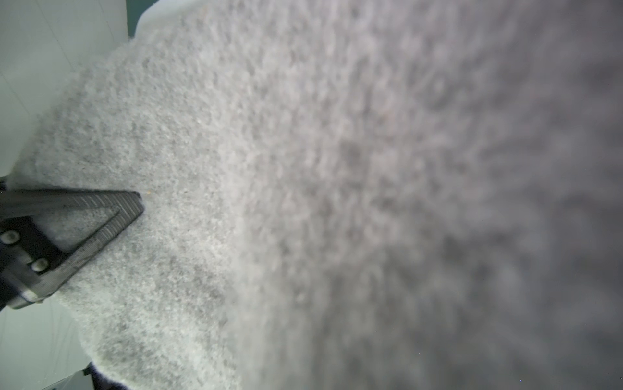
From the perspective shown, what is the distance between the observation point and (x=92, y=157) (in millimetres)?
127

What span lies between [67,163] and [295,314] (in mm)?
154

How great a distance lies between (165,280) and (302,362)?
0.10 m

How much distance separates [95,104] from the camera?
12.6 cm

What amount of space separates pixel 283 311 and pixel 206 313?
0.203 ft

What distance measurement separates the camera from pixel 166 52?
0.11 meters

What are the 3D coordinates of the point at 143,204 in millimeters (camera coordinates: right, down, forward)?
(-101, 7, 131)

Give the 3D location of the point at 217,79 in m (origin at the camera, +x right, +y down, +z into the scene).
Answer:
(-0.044, -0.049, 0.101)

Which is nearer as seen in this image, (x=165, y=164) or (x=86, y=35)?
(x=165, y=164)

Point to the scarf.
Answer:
(303, 169)

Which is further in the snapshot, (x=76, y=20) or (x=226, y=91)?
(x=76, y=20)

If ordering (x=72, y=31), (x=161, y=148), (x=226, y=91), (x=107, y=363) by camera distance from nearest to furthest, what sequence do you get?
1. (x=226, y=91)
2. (x=161, y=148)
3. (x=107, y=363)
4. (x=72, y=31)

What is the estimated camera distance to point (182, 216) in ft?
0.42

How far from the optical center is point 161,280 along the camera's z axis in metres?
0.13

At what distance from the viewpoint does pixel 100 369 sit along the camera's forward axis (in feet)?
0.48

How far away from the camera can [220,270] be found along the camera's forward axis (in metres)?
0.13

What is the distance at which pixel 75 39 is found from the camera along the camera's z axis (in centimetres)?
45.3
